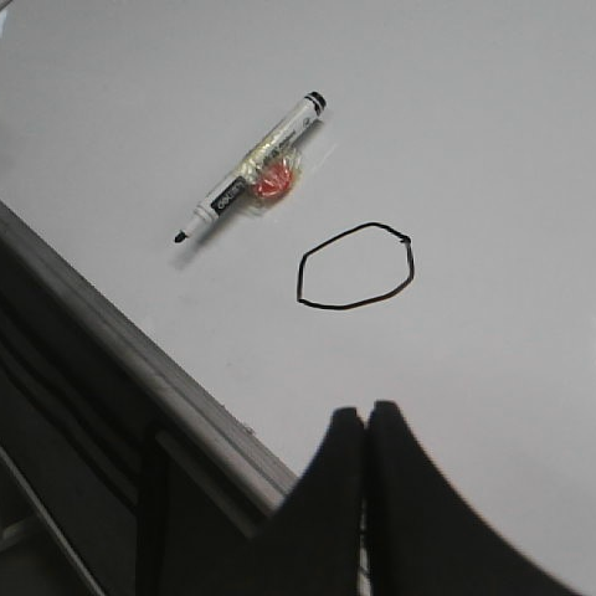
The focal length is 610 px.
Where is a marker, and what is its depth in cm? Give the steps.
Pixel: (279, 139)
Opposite edges: (179, 242), (321, 95)
Apparent span = √((321 - 179)² + (242 - 95)²) = 204 px
Real span ≈ 13.7 cm
Depth = focal length × real span / apparent span = 610 × 13.7 / 204 = 41.0 cm
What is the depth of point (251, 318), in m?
0.36
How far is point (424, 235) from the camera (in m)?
0.36
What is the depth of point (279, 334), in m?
0.35
